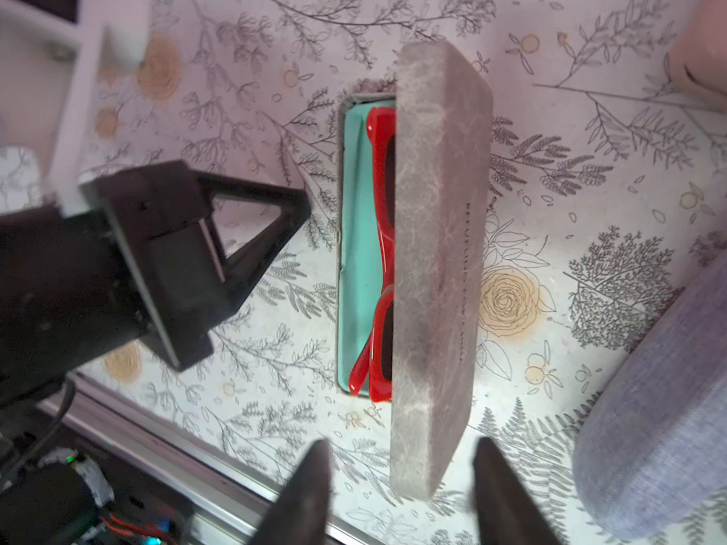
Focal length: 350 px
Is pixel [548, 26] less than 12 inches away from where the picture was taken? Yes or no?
yes
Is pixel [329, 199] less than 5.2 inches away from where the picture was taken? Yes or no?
no
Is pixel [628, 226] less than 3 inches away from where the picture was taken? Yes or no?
no
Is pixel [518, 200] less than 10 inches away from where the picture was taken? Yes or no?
yes
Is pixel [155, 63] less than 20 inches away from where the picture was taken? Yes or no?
yes
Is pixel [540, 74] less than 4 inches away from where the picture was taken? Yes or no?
no
